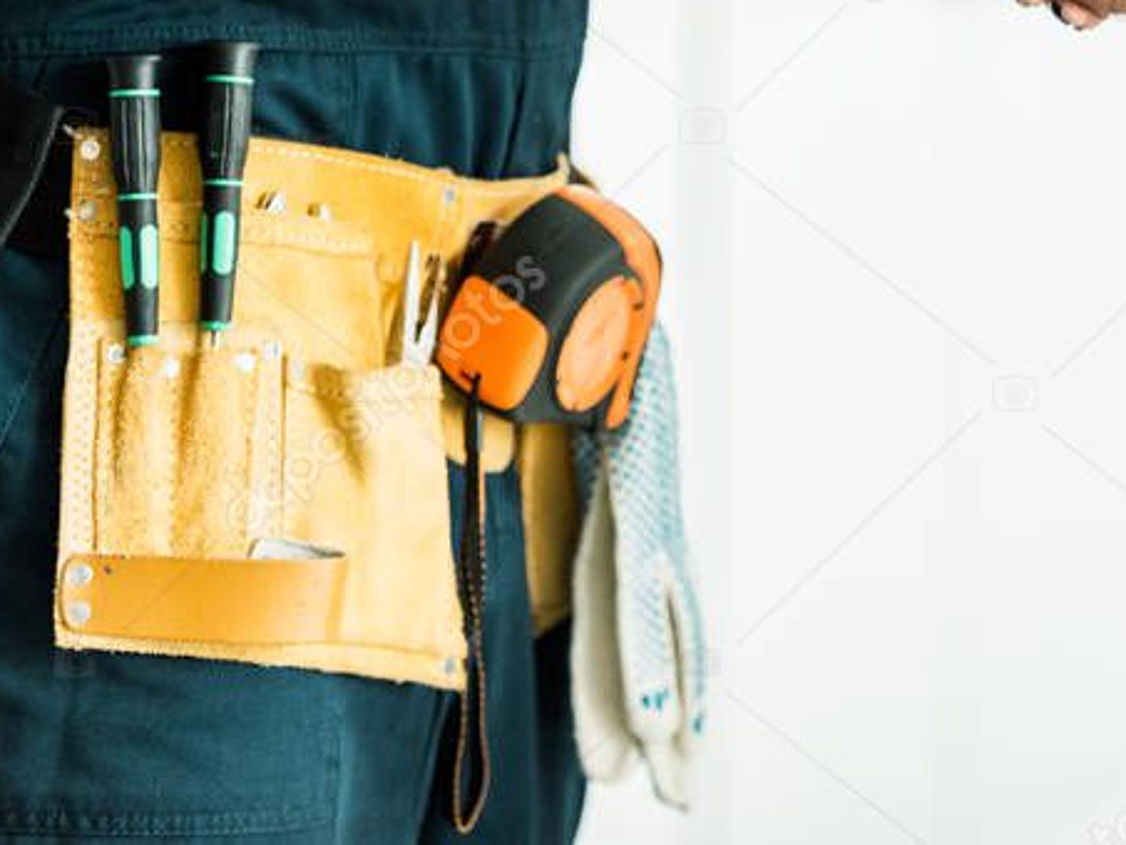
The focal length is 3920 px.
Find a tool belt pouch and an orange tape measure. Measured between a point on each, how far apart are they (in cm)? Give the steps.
Tool belt pouch: at (282, 426), depth: about 130.0 cm
Orange tape measure: at (555, 311), depth: about 136.2 cm
Difference in the image plane: about 9.1 cm
Depth difference = 136.2 - 130.0 = 6.2 cm
Straight-line distance = sqrt(difference in the image plane^2 + depth difference^2) = sqrt(9.1^2 + 6.2^2) = 11.0 cm
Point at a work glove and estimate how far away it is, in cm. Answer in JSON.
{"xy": [637, 600], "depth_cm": 143.9}
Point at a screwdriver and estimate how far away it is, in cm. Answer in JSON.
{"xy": [224, 175], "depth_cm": 127.7}
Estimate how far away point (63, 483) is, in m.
1.267
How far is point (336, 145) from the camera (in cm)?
133.0
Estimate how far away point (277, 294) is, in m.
1.312
